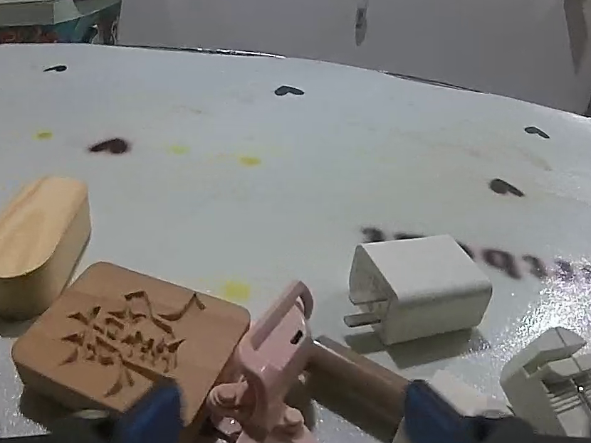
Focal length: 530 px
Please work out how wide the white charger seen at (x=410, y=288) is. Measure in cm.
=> 6.5 cm
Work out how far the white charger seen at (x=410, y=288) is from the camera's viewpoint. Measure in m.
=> 0.216 m
